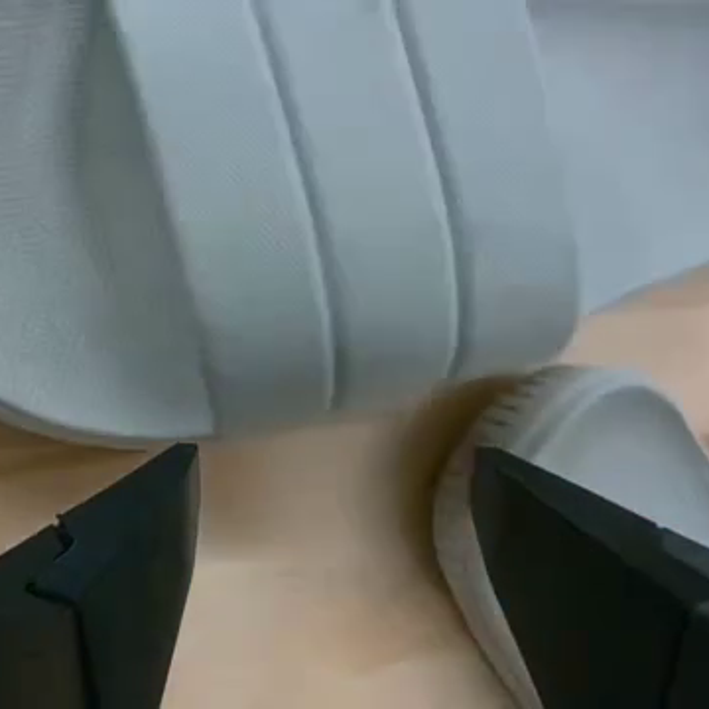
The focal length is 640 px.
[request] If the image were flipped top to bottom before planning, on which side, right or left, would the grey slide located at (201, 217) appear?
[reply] left
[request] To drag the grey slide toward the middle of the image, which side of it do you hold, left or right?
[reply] right
